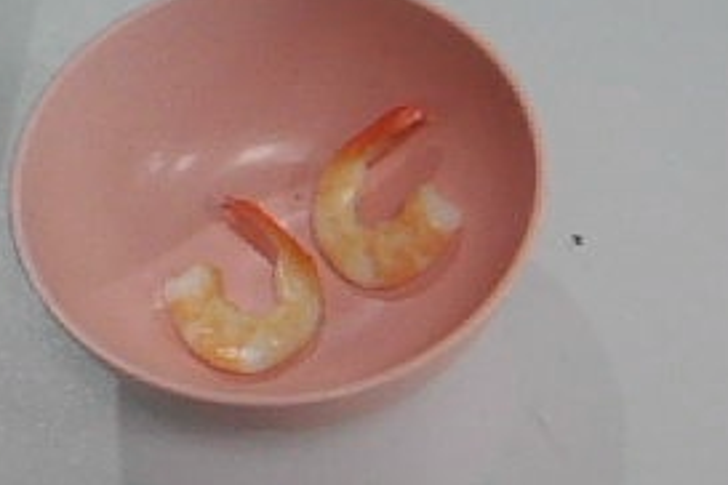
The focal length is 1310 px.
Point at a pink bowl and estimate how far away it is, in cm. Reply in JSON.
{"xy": [220, 91], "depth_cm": 37.6}
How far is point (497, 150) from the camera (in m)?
0.355
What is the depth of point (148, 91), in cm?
36.5
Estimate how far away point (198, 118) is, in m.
0.377
